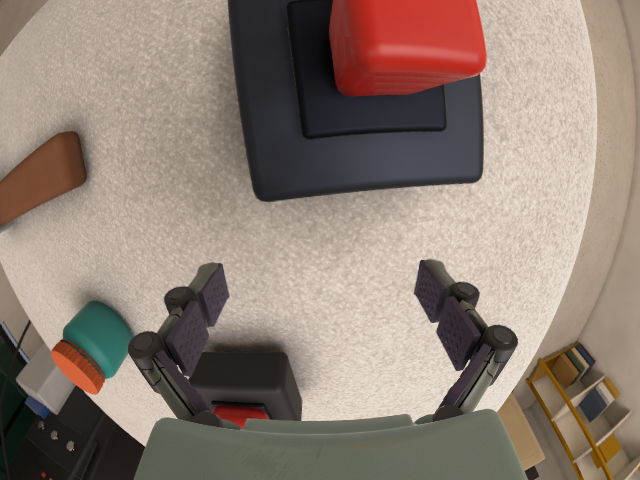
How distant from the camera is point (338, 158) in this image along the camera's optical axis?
0.388 feet

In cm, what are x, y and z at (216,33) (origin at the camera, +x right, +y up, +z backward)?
(-7.4, 14.8, -13.4)

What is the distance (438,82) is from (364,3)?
3.4 centimetres

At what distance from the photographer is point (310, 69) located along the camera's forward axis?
0.094m

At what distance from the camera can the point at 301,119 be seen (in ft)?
0.343

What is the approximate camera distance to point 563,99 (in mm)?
144

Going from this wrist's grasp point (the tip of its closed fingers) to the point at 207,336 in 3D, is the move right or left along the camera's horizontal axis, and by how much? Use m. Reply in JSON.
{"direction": "left", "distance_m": 0.054}

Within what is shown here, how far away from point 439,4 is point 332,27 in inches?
1.75

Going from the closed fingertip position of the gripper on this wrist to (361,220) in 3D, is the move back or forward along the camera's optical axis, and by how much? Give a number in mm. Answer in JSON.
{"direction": "forward", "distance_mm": 57}

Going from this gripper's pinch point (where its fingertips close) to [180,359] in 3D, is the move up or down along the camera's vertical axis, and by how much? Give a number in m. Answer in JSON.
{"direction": "down", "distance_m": 0.025}

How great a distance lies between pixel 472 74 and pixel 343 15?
0.115ft

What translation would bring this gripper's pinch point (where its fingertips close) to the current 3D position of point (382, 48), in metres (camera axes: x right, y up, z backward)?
(0.012, 0.062, 0.095)

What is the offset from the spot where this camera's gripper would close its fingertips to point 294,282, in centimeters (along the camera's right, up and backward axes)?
(-2.3, -1.5, -7.9)

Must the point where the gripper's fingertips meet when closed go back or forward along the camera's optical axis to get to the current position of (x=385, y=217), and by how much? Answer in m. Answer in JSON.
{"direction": "forward", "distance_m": 0.056}

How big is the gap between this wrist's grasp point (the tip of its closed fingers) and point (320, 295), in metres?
0.089

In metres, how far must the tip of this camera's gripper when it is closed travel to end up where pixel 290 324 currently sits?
0.119

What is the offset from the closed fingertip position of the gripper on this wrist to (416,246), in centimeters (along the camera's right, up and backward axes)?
(7.9, 1.6, -6.7)

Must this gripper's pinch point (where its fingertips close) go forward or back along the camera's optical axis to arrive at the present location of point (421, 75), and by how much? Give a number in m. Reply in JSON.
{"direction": "back", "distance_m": 0.086}

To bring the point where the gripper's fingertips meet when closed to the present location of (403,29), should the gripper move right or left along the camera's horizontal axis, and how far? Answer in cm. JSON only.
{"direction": "right", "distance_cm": 1.7}

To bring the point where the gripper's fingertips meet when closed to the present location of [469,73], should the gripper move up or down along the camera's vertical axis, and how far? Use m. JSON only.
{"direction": "up", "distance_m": 0.062}
